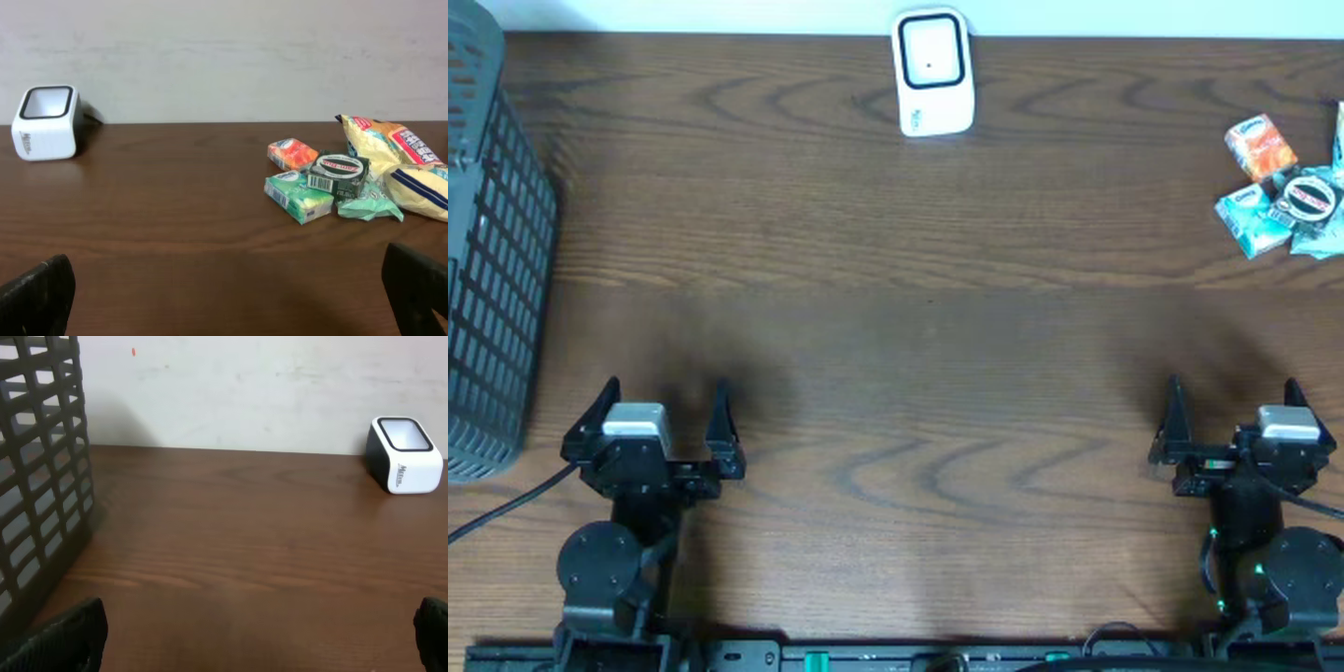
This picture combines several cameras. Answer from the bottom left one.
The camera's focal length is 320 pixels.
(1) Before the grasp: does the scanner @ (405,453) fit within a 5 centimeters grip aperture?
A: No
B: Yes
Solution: A
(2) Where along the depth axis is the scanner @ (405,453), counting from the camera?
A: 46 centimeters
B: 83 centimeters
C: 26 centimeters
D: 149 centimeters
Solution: A
